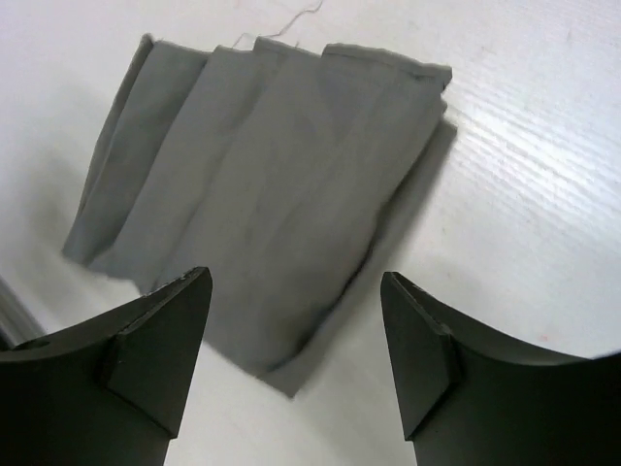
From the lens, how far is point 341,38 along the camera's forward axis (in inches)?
11.31

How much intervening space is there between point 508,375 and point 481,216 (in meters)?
0.207

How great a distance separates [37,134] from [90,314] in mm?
213

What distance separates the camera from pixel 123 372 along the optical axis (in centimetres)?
8.4

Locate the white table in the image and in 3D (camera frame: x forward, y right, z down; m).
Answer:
[543,194], at (0.232, 0.142, -0.027)

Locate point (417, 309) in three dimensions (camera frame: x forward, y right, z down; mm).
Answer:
(104, 29, 19)

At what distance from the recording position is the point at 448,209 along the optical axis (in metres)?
0.253

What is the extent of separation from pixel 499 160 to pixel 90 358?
0.246 meters

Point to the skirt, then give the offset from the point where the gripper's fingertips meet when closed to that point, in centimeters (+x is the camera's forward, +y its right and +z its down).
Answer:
(262, 185), offset (13.9, -3.0, -5.7)

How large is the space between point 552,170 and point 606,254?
58mm

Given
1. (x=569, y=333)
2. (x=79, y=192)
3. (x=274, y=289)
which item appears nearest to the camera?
(x=569, y=333)

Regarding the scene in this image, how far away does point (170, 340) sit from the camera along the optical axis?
0.365 feet

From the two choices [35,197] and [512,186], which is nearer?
[512,186]

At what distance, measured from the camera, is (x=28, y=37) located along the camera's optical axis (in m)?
0.430

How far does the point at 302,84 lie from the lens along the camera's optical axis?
0.279 m

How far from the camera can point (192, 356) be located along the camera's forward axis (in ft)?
0.439

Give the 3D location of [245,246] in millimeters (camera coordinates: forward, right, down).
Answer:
(292, -51, 5)

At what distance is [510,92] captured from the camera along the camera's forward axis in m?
0.241
